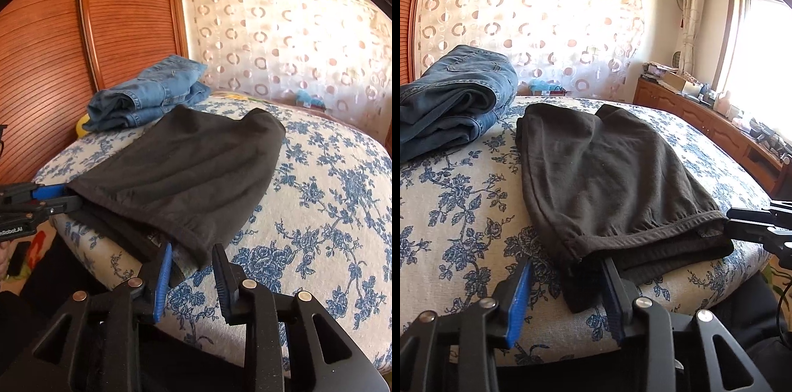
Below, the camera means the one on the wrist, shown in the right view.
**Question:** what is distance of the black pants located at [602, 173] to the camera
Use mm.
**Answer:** 203 mm.

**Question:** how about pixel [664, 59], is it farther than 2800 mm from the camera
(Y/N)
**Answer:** N

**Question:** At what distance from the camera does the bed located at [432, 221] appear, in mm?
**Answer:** That's 130 mm.

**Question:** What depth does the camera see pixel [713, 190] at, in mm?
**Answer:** That's 275 mm.

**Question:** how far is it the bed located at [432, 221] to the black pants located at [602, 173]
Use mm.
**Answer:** I'd say 161 mm.

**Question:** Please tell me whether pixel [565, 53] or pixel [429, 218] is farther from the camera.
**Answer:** Pixel [565, 53] is the more distant one.

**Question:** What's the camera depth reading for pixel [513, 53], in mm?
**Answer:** 1530 mm.

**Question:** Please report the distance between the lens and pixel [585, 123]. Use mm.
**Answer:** Close to 255 mm.

